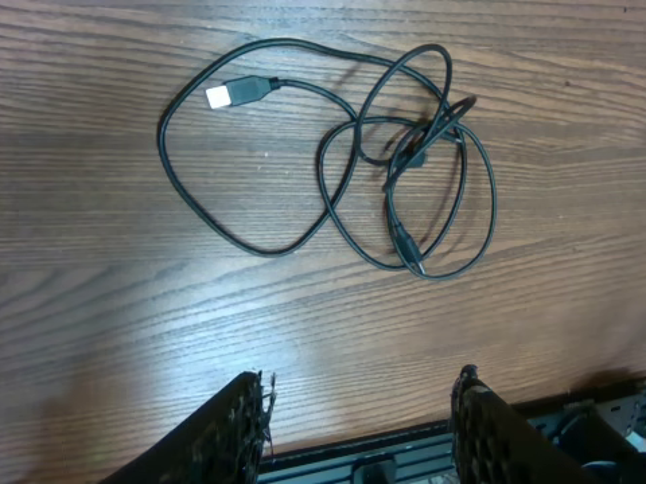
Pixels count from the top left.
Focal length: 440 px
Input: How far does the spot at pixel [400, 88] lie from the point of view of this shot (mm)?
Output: I'd say 323 mm.
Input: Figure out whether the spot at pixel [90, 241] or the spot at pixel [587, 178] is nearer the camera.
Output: The spot at pixel [90, 241] is closest.
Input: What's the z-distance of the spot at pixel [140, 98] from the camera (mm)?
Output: It's roughly 288 mm from the lens.
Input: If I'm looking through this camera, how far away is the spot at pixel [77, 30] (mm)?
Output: Looks like 268 mm.
